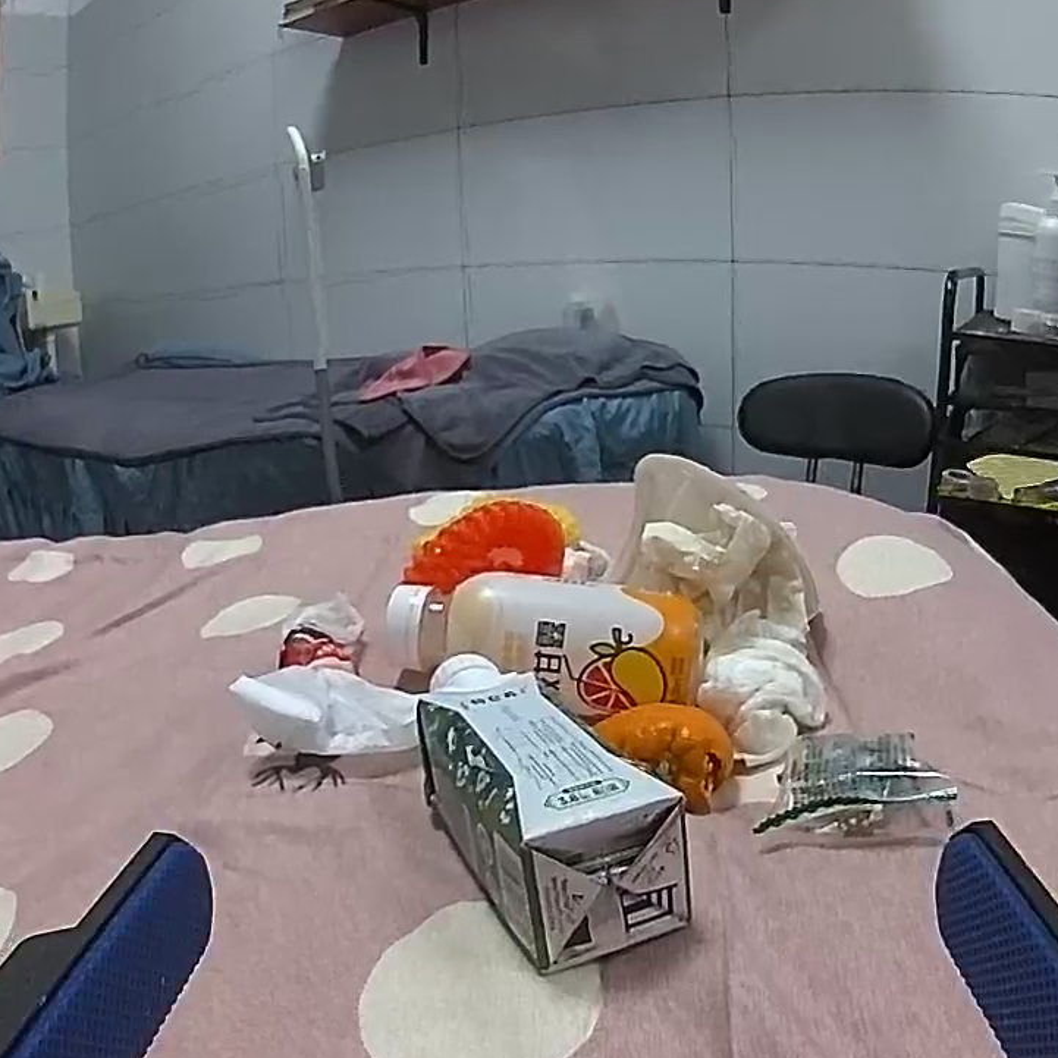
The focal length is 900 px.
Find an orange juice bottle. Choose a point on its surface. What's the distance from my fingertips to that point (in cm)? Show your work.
Where the fingertips would meet: pixel (578, 816), depth ≈ 13.1 cm
Orange juice bottle: pixel (603, 646), depth ≈ 39.0 cm
Ahead = object depth - fingertip depth = 39.0 - 13.1 = 25.9 cm
Right of the fingertips ≈ 1.1 cm
Down from the fingertips ≈ -0.7 cm
Straight-line distance = √(ahead² + right² + down²) = √(25.9² + 1.1² + (-0.7)²) = 25.9 cm
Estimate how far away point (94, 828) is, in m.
0.326
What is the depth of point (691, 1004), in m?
0.215
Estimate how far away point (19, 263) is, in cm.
244.0
